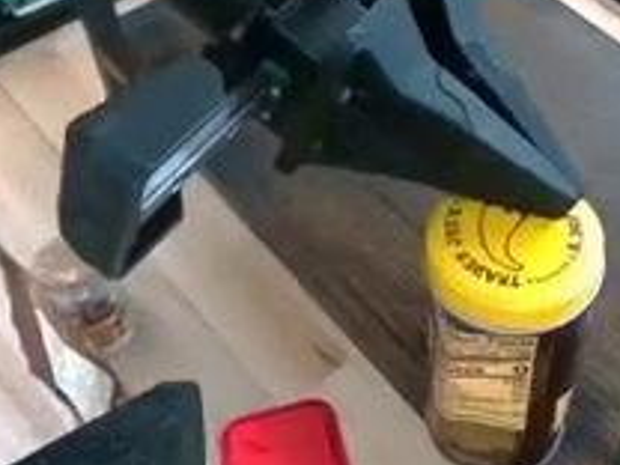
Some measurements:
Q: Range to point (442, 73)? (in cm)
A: 25.2 cm
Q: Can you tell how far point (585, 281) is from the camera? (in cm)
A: 25.8 cm
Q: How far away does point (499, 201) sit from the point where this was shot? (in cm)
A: 26.3 cm
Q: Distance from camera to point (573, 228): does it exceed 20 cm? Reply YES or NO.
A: YES
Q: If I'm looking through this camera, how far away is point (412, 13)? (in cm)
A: 27.2 cm
